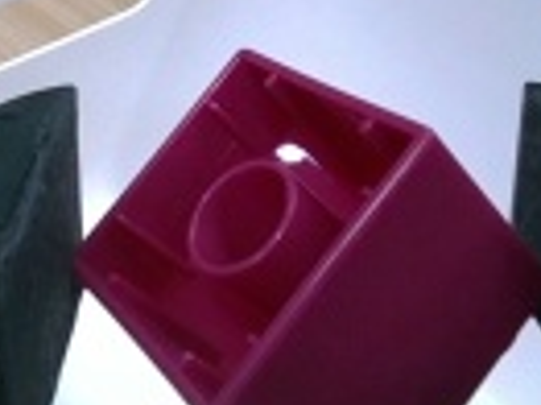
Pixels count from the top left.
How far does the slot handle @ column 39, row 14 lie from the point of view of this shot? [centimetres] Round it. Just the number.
40

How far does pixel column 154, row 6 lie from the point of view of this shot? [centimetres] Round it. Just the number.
29

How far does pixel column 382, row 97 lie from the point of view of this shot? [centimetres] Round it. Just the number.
29

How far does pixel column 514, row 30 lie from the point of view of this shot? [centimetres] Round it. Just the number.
25

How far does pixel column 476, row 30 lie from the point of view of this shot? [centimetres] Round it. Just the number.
26

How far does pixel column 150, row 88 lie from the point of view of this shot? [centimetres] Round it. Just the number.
32

